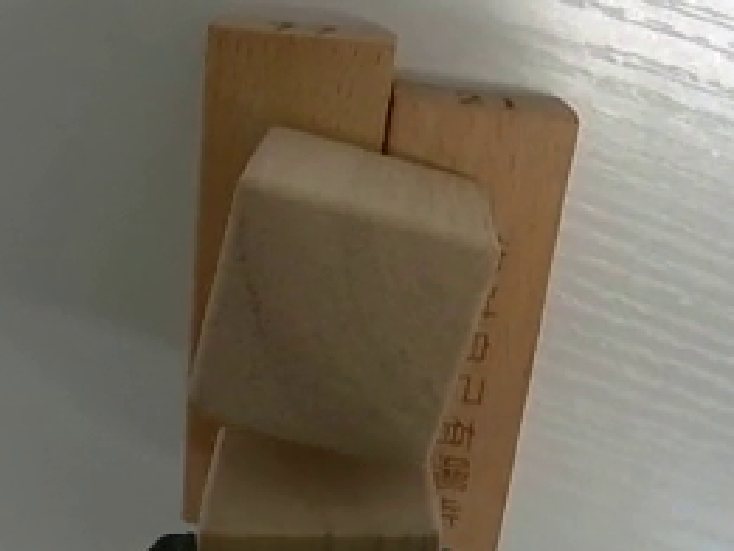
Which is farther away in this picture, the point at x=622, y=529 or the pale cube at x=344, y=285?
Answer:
Farther: the point at x=622, y=529
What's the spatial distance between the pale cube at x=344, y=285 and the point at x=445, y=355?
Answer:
Around 0.014 meters, point to point.
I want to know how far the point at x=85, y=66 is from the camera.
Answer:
The point at x=85, y=66 sits about 0.160 meters away.
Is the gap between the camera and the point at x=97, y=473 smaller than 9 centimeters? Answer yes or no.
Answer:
No.
